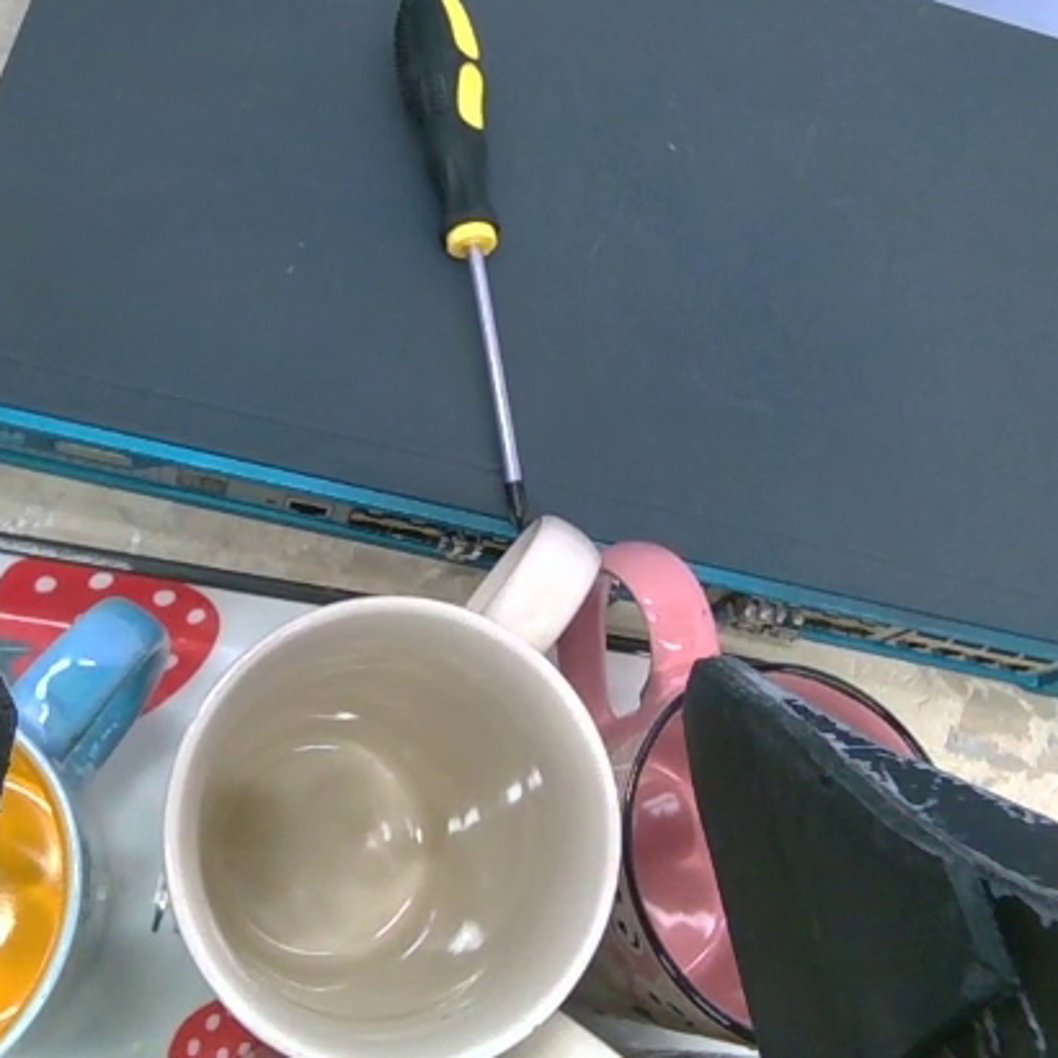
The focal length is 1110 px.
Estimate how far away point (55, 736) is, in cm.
24.9
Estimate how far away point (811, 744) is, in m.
0.11
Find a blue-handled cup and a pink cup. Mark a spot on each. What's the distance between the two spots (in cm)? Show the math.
Blue-handled cup: pixel (81, 690), depth ≈ 25.4 cm
Pink cup: pixel (667, 974), depth ≈ 23.3 cm
Gap across the image ≈ 14.1 cm
Depth gap = 25.4 − 23.3 = 2.1 cm
Distance = √(gap across the image² + depth gap²) = √(14.1² + 2.1²) = 14.3 cm
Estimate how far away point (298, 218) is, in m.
0.38
